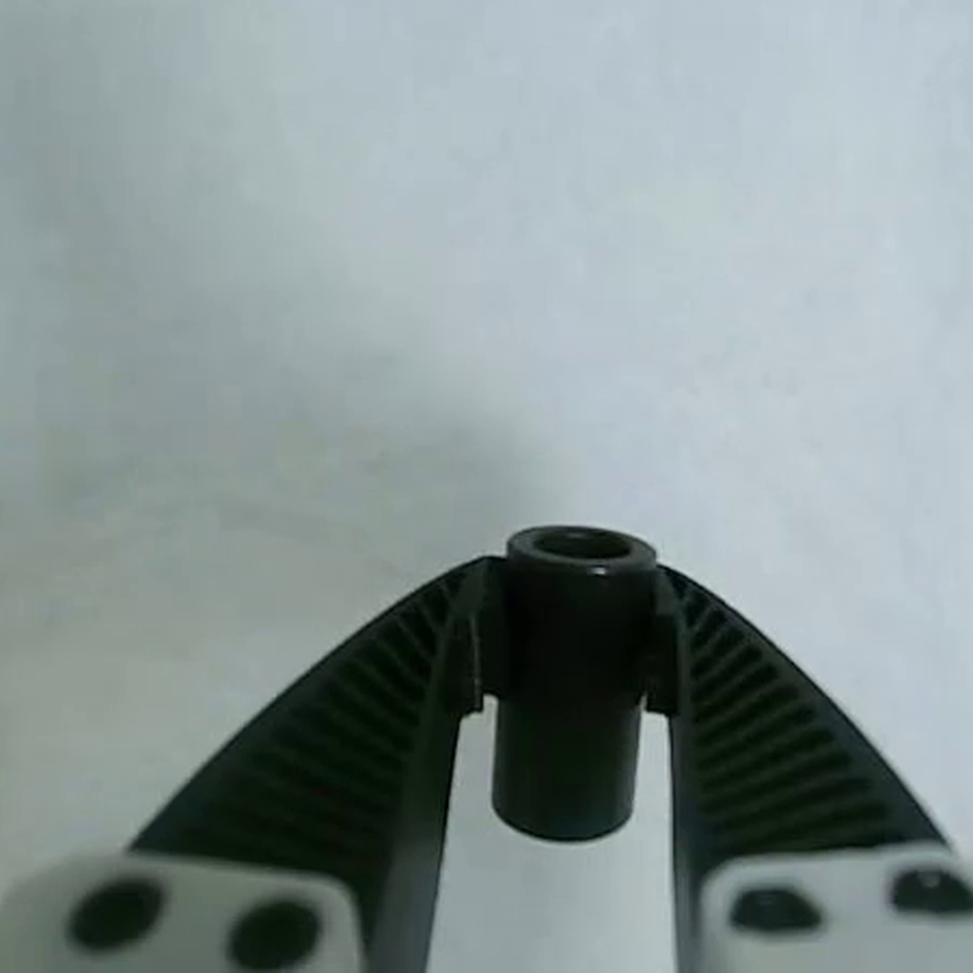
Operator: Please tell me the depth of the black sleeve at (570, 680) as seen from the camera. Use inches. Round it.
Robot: 5 inches
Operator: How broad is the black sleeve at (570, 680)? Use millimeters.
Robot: 20 millimeters
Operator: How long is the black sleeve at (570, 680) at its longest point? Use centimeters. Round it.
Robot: 4 centimeters
